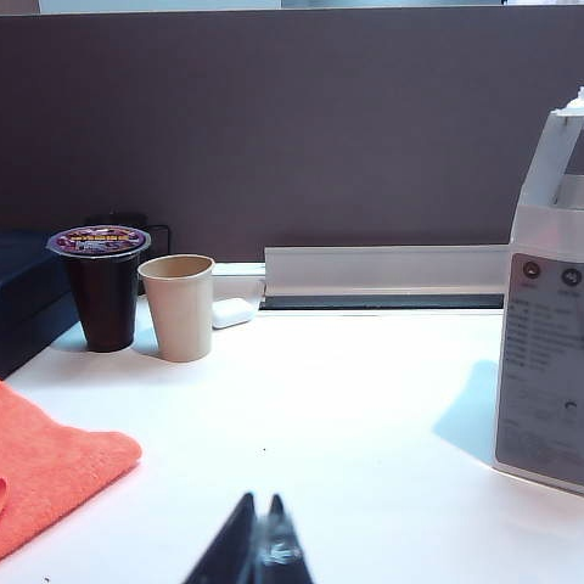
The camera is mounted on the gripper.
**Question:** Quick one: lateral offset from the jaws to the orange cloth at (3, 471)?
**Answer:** 20.8 centimeters to the left

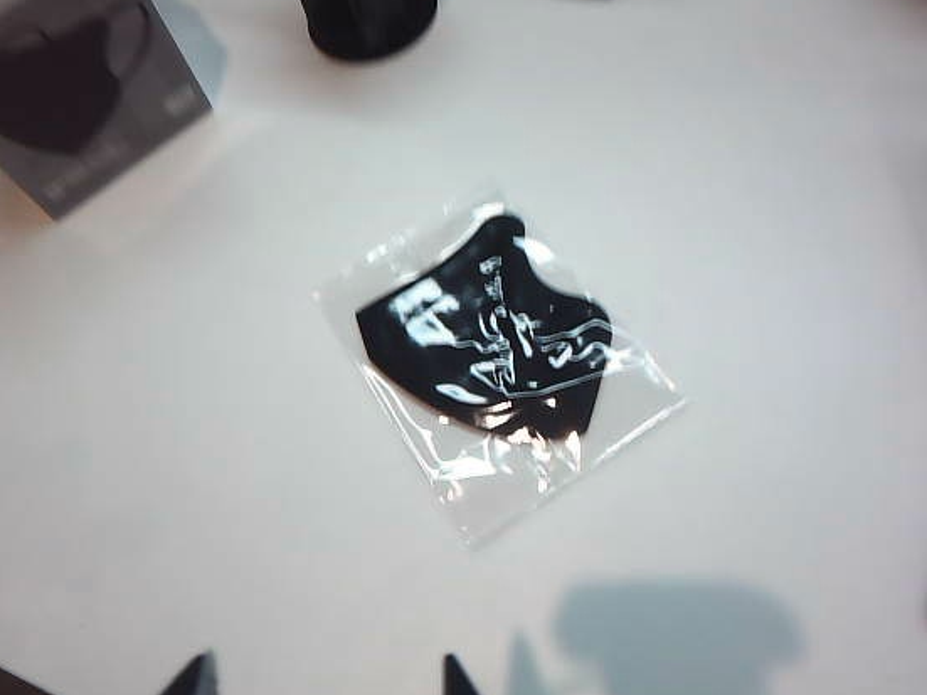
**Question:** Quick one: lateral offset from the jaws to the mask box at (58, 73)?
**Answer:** 17.8 centimeters to the left

